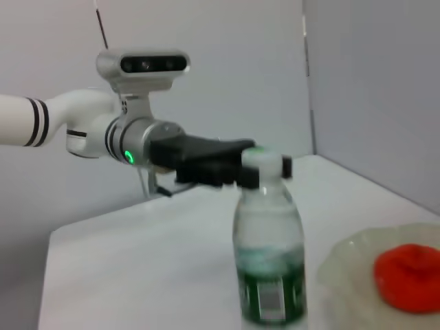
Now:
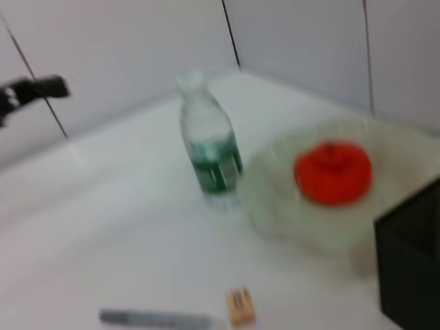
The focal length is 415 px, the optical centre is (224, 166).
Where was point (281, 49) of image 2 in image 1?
[362, 146]
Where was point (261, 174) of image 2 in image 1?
[340, 267]
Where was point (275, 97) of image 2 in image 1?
[350, 189]
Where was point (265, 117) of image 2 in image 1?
[340, 208]
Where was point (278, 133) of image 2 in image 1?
[353, 226]
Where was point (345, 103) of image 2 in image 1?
[425, 207]
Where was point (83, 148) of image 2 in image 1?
[159, 209]
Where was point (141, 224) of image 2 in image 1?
[211, 295]
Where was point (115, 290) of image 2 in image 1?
out of view
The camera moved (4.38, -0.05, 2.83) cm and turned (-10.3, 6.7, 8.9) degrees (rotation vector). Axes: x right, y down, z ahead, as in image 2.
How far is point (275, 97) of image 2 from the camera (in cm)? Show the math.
In image 1: (350, 189)
Lens distortion: small
Without the rotation = (350, 189) rotated by (10.3, -6.7, -8.9) degrees = (296, 99)
Parallax in x = 296 − 275 = 21 px
Pixels from centre = 296 − 224 = 72 px
Depth = (focal length × move right − pixels from centre × move ahead) / parallax = (415 × 4.38 − 72 × 2.83) / 21 = (1817.7 − 203.76) / 21 = 1613.94 / 21 = 76.9 cm
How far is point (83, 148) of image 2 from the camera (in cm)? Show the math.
In image 1: (159, 209)
Lens distortion: small
Without the rotation = (159, 209) rotated by (10.3, -6.7, -8.9) degrees = (110, 148)
Parallax in x = 110 − 83 = 27 px
Pixels from centre = 110 − 224 = -114 px
Depth = (focal length × move right − pixels from centre × move ahead) / parallax = (415 × 4.38 − (-114) × 2.83) / 27 = (1817.7 − (-322.62)) / 27 = 2140.32 / 27 = 79.3 cm
